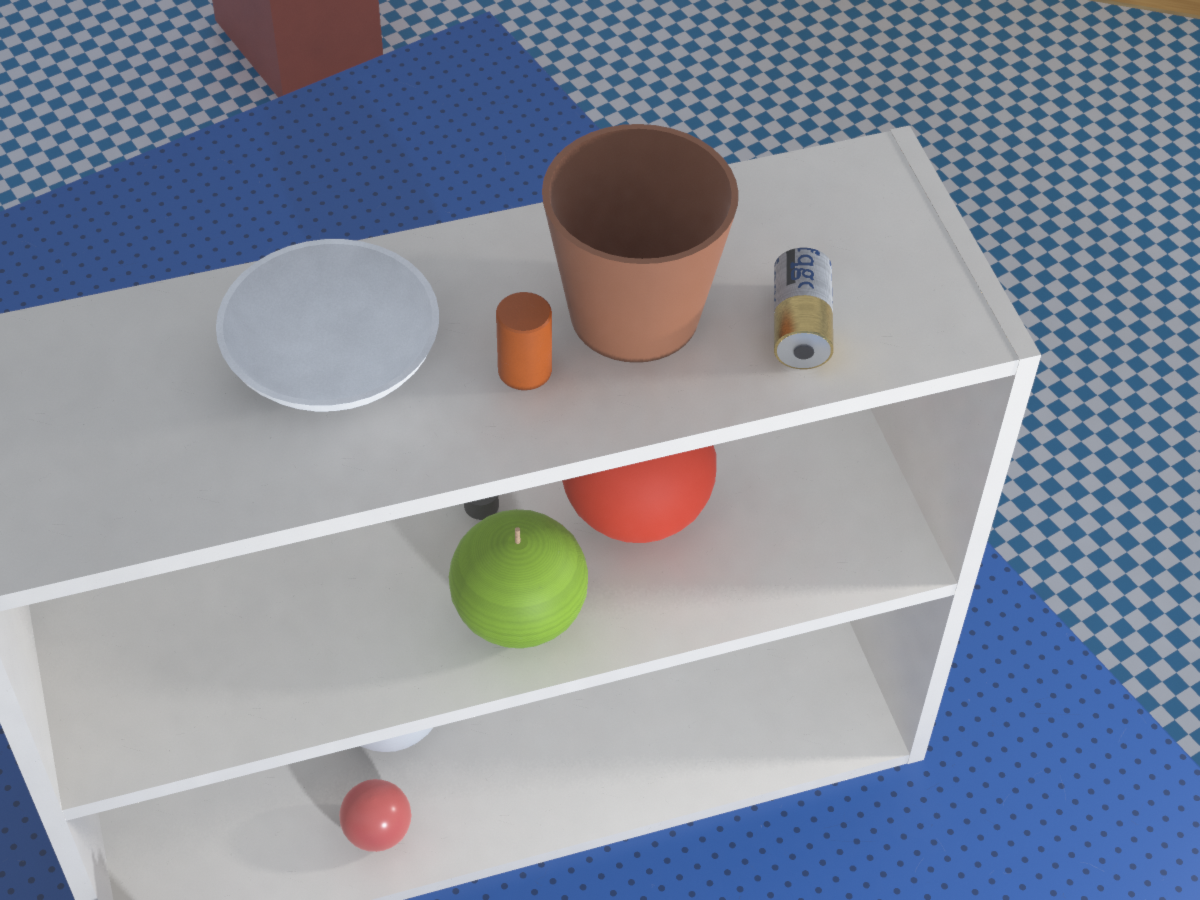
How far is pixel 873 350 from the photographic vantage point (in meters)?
0.906

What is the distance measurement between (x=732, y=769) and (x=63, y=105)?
1.665 metres

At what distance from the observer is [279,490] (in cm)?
85.2

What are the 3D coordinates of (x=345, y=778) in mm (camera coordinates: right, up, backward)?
(-146, -188, -1167)

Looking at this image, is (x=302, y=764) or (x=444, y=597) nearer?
(x=444, y=597)

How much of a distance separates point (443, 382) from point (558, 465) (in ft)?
0.223

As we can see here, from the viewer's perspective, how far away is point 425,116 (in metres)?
1.521

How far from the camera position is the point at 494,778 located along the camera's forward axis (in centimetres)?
116.9

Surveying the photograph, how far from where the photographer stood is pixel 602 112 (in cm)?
254.2

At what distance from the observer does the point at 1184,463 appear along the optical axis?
2.216 metres

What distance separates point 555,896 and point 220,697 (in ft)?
0.818

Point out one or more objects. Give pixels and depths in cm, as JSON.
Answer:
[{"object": "bowl", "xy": [327, 324], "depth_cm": 90.4}, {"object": "battery", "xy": [803, 308], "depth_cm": 88.5}]

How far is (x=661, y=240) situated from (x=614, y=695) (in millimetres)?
375

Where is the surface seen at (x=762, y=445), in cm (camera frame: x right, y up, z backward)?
(8.8, 0.2, -109.6)

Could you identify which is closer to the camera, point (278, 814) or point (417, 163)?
point (278, 814)

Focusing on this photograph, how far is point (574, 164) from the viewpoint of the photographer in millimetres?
877

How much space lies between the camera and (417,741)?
3.792 feet

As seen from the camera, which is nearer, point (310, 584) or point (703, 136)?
point (310, 584)
